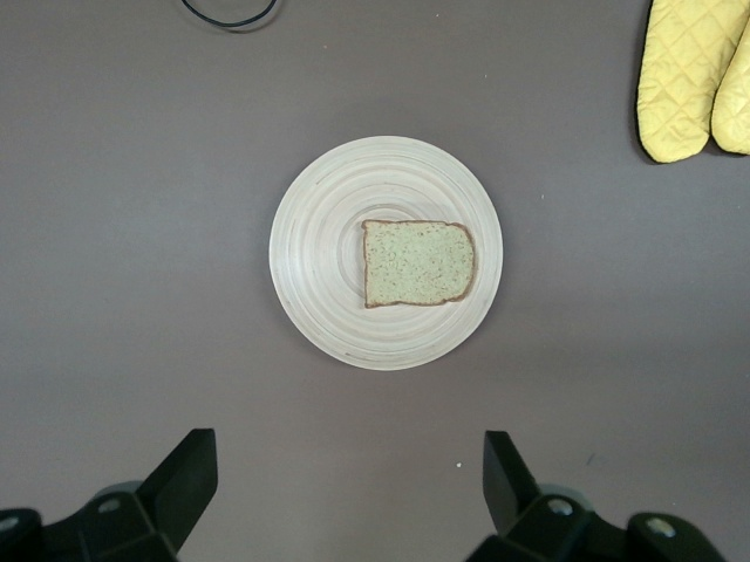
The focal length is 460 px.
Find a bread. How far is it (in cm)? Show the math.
Pixel: (420, 262)
Edges: (365, 264), (475, 260)
Size in pixels = sqrt((475 - 365)^2 + (264 - 260)^2) = 110 px
Actual size: about 14.3 cm
Distance from the camera = focal length * actual size / size in pixels = 460 * 14.3 / 110 = 59.8 cm
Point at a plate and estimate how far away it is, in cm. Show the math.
Pixel: (387, 178)
Edges: (304, 170), (469, 335)
Size in pixels = sqrt((469 - 304)^2 + (335 - 170)^2) = 233 px
Actual size: about 30.3 cm
Distance from the camera = focal length * actual size / size in pixels = 460 * 30.3 / 233 = 59.8 cm
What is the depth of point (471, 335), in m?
0.64
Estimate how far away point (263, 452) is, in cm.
64.7
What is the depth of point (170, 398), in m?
0.64
